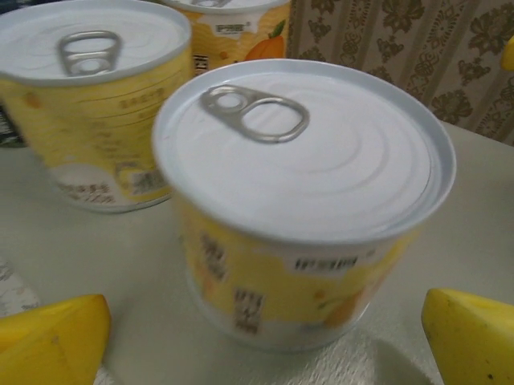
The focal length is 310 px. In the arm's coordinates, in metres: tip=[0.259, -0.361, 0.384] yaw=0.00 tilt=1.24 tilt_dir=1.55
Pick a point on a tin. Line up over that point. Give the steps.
Tin: pixel (307, 172)
Going straight down, the gripper lands at: (265, 307)
Gap right in the image ~ 0.008 m
Gap up in the image ~ 0.010 m
Image right, in the arm's axes = (cos(yaw), sin(yaw)) = (cos(0.00), sin(0.00)) = (1.000, 0.000)
Image up, in the arm's axes = (-sin(yaw), cos(yaw)) = (0.000, 1.000)
Move = gap right * image right + gap up * image up = 0.008 * (1.000, 0.000) + 0.010 * (0.000, 1.000) = (0.008, 0.010) m
New position = tip + move = (0.259, -0.361) + (0.008, 0.010) = (0.267, -0.351) m
Distance to move = sqrt(0.008**2 + 0.010**2) = 0.013 m
Lined up to begin with (within 0.02 m)? 0.013 < 0.02, so yes
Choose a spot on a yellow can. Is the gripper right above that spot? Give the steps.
Yellow can: pixel (86, 83)
Going straight down, the gripper lands at: (265, 307)
Gap right in the image ~ -0.056 m
Gap up in the image ~ 0.047 m
Image right, in the arm's axes = (cos(yaw), sin(yaw)) = (cos(0.00), sin(0.00)) = (1.000, 0.000)
Image up, in the arm's axes = (-sin(yaw), cos(yaw)) = (0.000, 1.000)
Move = gap right * image right + gap up * image up = -0.056 * (1.000, 0.000) + 0.047 * (0.000, 1.000) = (-0.056, 0.047) m
New position = tip + move = (0.259, -0.361) + (-0.056, 0.047) = (0.203, -0.314) m
Distance to move = sqrt((-0.056)**2 + 0.047**2) = 0.073 m
Lined up (within 0.02 m)? 0.073 >= 0.02, so no
